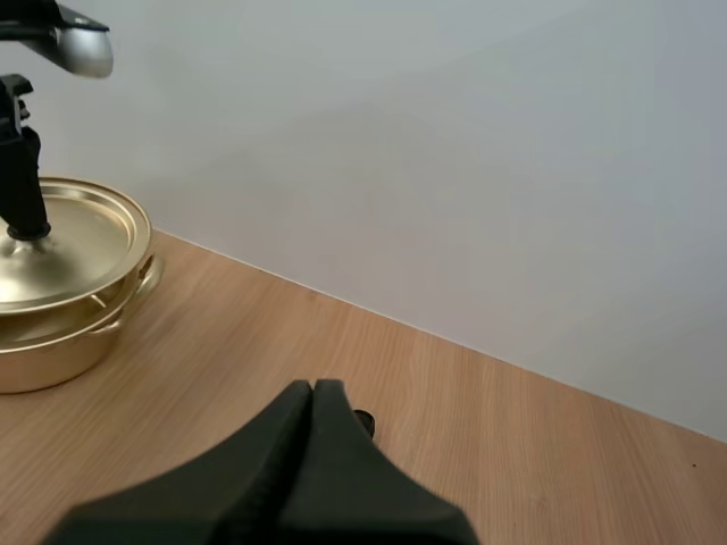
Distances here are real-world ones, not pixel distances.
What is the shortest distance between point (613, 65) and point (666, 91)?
0.047 meters

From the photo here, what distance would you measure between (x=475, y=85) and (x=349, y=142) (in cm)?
12.5

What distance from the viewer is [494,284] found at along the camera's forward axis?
0.470 meters

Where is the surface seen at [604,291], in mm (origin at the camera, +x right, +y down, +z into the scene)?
(243, 15, 445)

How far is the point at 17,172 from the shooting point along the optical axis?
280 mm

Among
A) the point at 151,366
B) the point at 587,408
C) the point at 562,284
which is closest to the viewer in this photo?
the point at 151,366

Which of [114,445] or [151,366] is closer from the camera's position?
[114,445]

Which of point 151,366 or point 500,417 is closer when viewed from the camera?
point 151,366

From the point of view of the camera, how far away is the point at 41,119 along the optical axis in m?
0.496

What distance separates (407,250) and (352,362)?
0.132 meters

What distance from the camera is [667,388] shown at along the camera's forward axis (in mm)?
490

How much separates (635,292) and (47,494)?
521 mm

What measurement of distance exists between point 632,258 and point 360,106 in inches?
11.67

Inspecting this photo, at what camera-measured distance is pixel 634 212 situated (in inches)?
15.66

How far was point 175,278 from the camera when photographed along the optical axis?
1.587ft

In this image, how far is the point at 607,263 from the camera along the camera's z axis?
0.430m

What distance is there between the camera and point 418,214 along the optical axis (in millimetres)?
448

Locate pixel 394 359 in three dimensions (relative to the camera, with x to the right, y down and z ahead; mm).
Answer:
(31, 89, 478)

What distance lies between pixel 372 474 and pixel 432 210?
15.50 inches

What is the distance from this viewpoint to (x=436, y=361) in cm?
49.2

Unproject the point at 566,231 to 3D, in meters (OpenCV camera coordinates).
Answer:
(0.192, -0.044, 0.421)

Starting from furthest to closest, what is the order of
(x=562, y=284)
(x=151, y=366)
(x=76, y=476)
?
(x=562, y=284), (x=151, y=366), (x=76, y=476)

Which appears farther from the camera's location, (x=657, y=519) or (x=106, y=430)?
(x=657, y=519)
